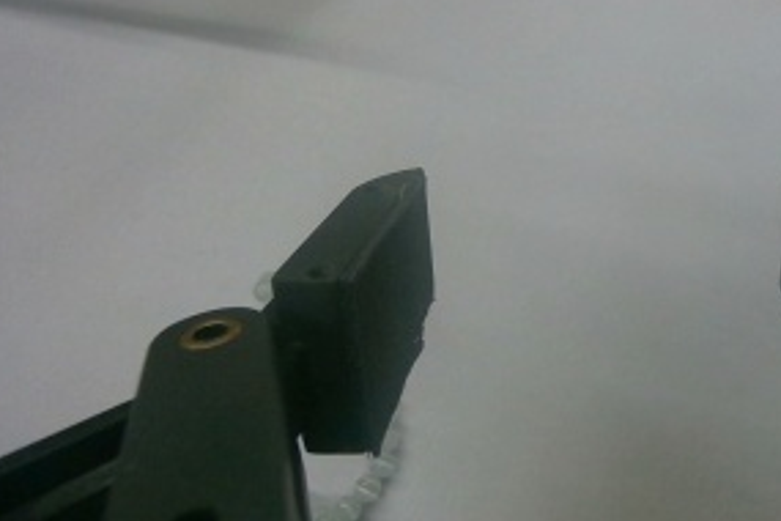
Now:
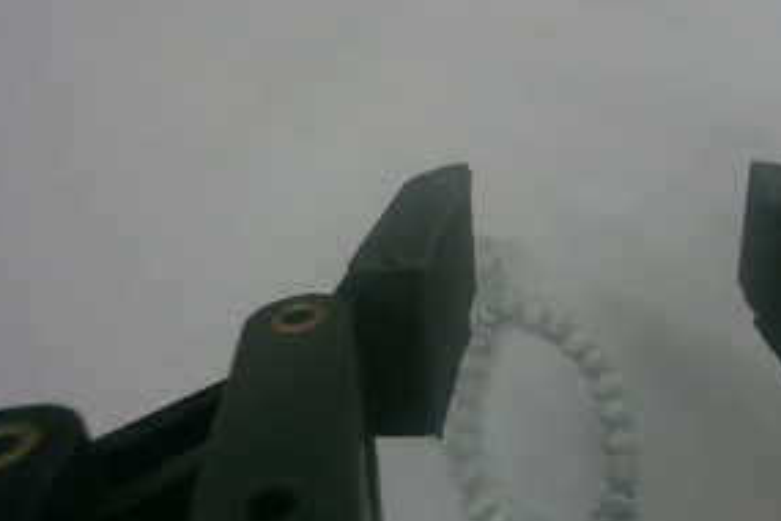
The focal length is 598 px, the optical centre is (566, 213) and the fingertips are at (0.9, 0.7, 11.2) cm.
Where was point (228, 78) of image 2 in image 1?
[60, 179]
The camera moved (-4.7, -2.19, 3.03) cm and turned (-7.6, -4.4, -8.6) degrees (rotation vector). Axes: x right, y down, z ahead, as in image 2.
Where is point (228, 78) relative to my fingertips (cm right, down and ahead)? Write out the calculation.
Match in image 1: (60, 179)
Lens distortion: small
With the camera's turn undone = (60, 179) rotated by (7.6, 4.4, 8.6) degrees = (139, 33)
Parallax in x = 139 - 228 = -89 px
Pixels from centre = 139 - 566 = -427 px
Depth = (focal length × move right - pixels from centre × move ahead) / parallax = (598 × (-4.7) - (-427) × 3.03) / (-89) = (-2810.6 - (-1293.81)) / (-89) = -1516.79 / (-89) = 17.0 cm
Right of the camera = (x - centre x) × depth / focal length = (228 - 566) × 17.0 / 598 = -9.6 cm
Down from the camera = (y - centre y) × depth / focal length = (78 - 213) × 17.0 / 598 = -3.8 cm
From the fingertips = (right, down, depth) - fingertips = (-9.6, -3.8, 17.0) - (0.9, 0.7, 11.2) = (-10.5, -4.5, 5.8) cm
Would closing now pinch that exact spot? no
